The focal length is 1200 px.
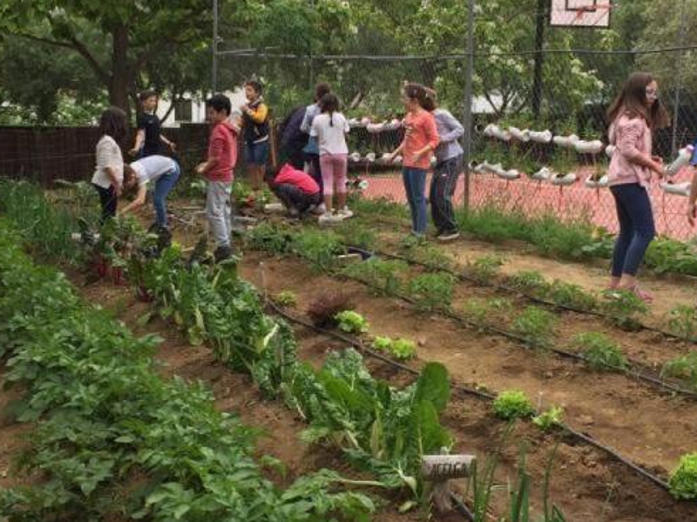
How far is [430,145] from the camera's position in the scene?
11260 mm

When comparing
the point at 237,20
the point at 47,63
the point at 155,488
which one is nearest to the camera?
the point at 155,488

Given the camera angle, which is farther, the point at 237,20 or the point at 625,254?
the point at 237,20

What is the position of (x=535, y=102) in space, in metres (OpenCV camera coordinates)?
(2.21, -1.87, 14.14)

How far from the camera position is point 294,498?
380cm

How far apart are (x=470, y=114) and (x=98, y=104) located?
1865 centimetres

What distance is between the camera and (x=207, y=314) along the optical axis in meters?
7.00

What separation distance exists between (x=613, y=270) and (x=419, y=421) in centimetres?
475

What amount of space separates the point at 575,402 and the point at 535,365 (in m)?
0.72

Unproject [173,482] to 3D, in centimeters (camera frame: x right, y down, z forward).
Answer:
(-60, 76, 410)

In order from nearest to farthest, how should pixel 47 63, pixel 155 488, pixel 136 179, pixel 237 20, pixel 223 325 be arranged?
pixel 155 488 < pixel 223 325 < pixel 136 179 < pixel 237 20 < pixel 47 63

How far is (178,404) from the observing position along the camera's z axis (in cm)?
487

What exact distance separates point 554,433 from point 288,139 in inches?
358

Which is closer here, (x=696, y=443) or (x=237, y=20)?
(x=696, y=443)

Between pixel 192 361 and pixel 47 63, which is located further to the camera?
pixel 47 63

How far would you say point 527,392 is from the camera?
20.9ft

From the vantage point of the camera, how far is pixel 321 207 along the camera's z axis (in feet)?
45.3

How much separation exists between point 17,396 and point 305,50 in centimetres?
1062

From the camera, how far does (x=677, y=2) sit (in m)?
27.9

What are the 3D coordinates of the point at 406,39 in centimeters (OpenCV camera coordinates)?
(124, -473, 2546)

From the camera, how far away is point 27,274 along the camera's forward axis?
8.20m

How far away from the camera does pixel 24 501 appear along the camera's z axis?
4678 mm

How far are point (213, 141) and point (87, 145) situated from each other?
12.3m
